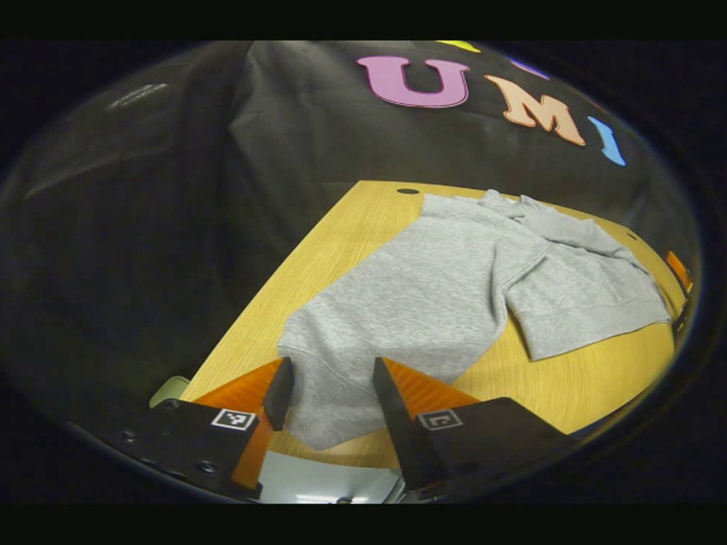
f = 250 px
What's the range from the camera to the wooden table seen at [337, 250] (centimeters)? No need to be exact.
28
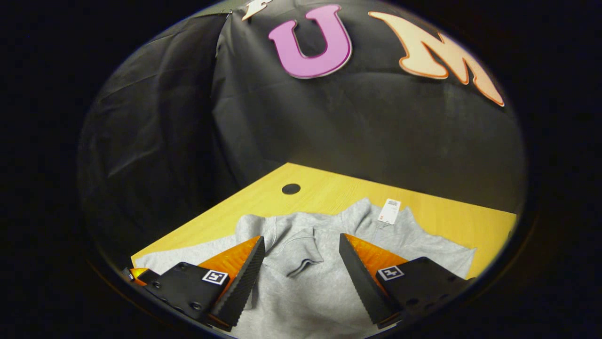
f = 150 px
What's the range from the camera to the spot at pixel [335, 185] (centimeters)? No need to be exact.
45
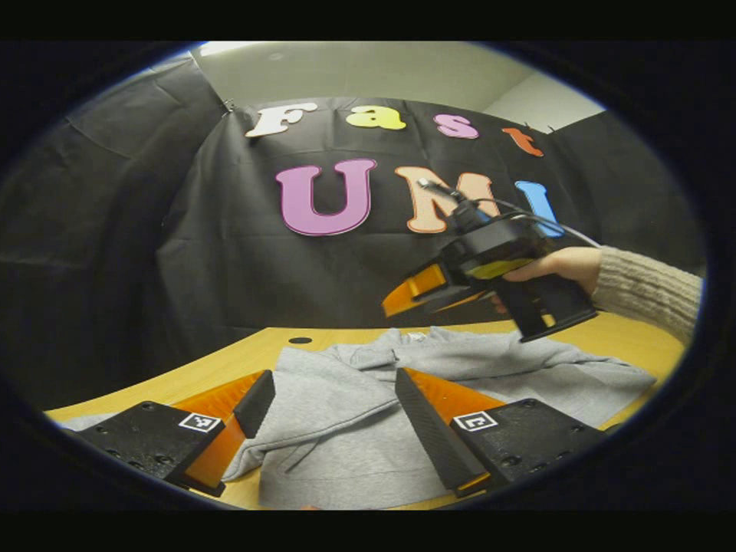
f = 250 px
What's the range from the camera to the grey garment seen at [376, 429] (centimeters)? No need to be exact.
18
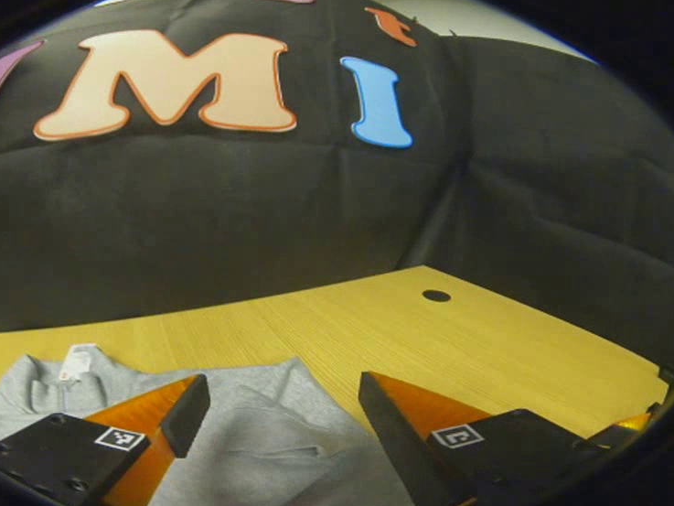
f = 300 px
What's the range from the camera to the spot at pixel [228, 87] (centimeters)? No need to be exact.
32
